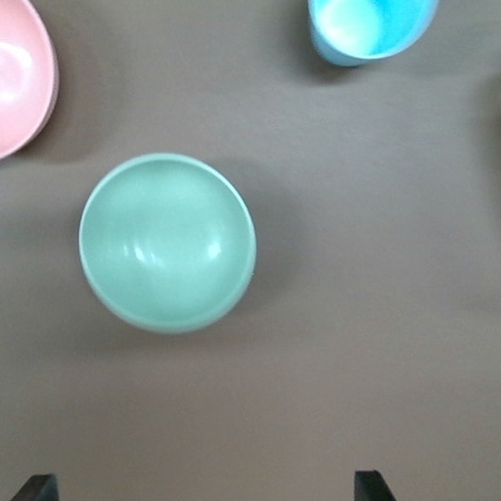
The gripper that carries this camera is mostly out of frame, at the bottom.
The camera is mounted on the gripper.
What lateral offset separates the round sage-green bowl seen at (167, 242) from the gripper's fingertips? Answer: Left 0.049 m.
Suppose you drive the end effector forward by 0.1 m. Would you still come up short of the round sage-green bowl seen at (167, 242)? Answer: Yes.
